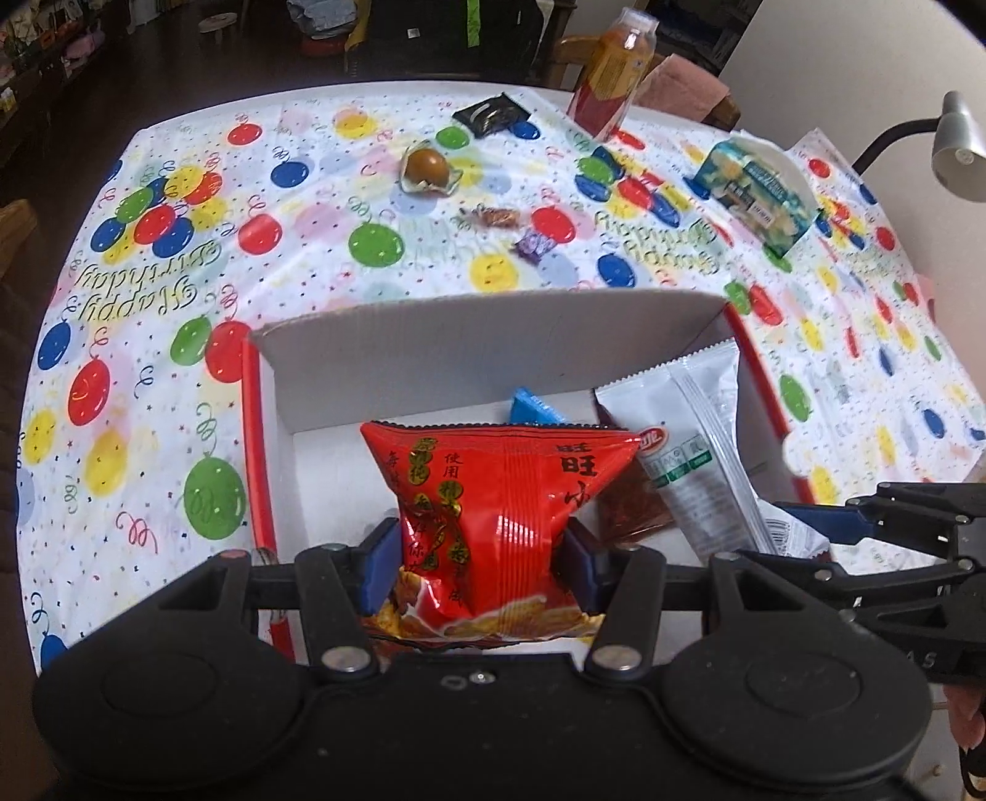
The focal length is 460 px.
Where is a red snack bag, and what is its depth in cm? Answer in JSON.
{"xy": [487, 499], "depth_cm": 13.5}
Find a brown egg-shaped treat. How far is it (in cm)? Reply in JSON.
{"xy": [426, 165], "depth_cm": 36.8}
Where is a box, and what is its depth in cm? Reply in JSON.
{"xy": [436, 360], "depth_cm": 24.5}
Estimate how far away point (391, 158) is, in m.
0.400
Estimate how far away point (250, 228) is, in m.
0.331
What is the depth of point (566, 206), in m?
0.416
